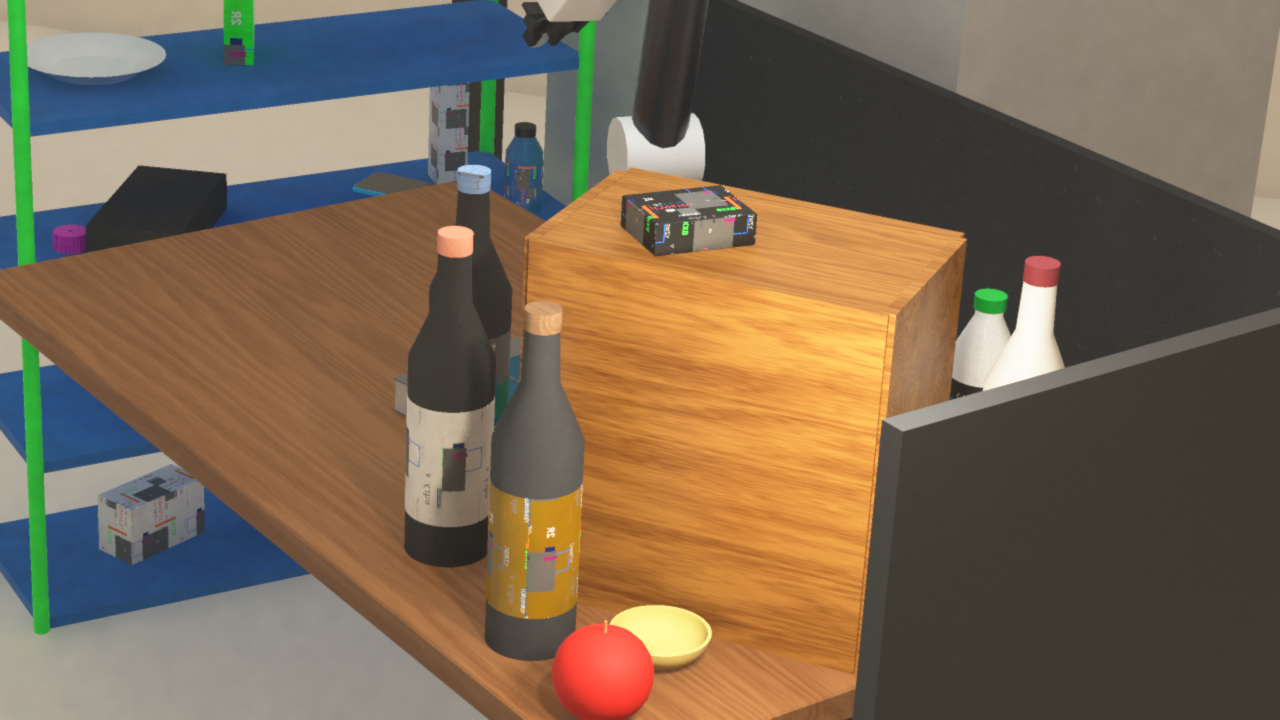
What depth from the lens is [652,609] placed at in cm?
230.9

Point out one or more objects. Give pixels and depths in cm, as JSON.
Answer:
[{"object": "bowl", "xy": [667, 633], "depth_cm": 230.6}]

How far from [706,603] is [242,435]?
0.557 meters

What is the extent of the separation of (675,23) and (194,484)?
137.3 centimetres

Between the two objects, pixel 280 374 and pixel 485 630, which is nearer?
pixel 485 630

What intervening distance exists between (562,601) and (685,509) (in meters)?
0.129

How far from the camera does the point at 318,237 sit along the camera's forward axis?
3.103 meters

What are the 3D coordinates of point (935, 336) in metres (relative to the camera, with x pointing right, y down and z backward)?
(0.245, -0.019, -2.272)

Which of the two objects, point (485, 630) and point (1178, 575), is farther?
point (485, 630)

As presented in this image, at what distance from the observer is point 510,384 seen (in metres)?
2.683

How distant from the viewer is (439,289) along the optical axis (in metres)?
2.329

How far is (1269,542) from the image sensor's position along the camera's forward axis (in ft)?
6.536

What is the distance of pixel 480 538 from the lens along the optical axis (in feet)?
7.912

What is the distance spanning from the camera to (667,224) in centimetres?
222.2

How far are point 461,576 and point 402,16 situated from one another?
5.203 feet

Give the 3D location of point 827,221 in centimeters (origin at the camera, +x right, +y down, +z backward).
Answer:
(15.9, -11.8, -232.4)

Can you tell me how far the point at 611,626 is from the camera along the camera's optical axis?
7.144 ft

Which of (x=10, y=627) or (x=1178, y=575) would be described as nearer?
(x=1178, y=575)
